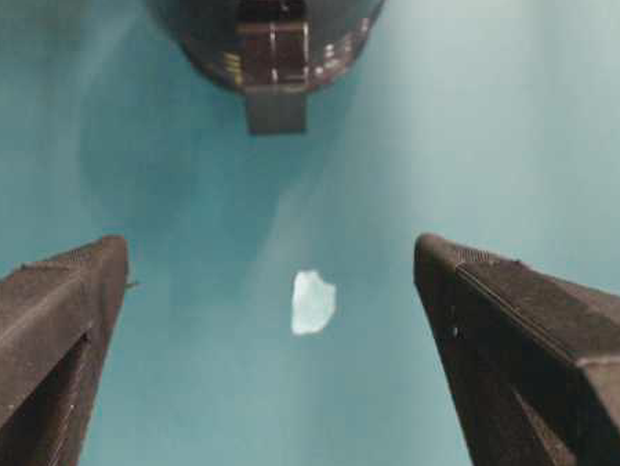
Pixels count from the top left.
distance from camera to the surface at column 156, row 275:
0.254m.
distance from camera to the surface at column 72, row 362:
0.138m.
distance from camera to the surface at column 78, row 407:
0.136m.
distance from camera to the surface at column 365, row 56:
0.275m.
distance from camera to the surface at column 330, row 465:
0.239m.
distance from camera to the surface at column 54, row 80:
0.272m.
